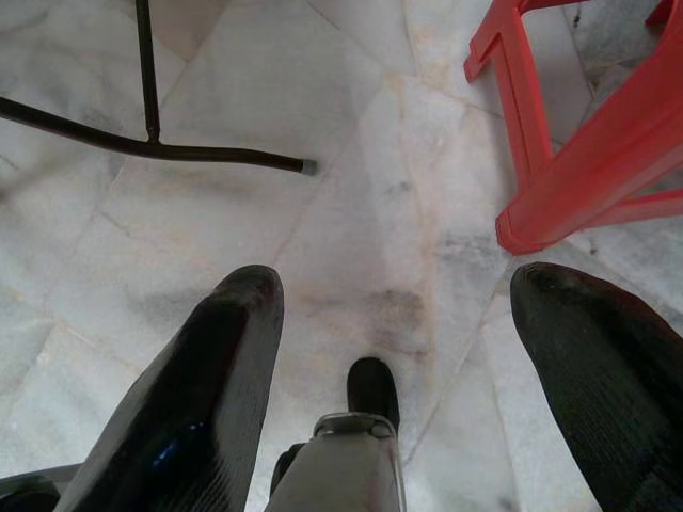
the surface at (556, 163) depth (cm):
46.8
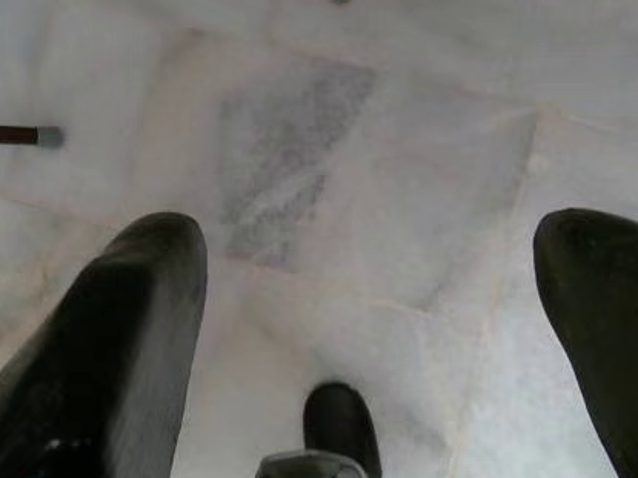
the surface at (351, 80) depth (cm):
70.3
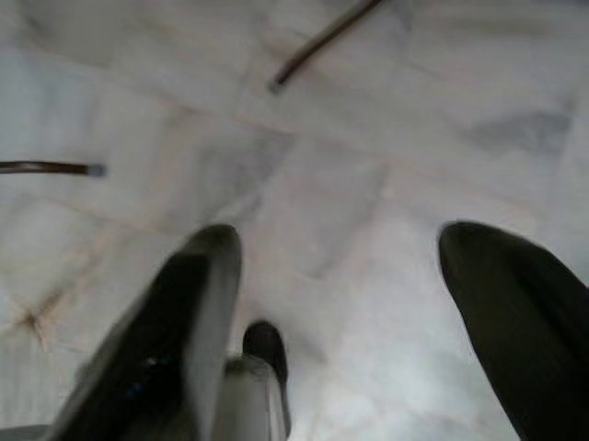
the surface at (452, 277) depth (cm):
9.4
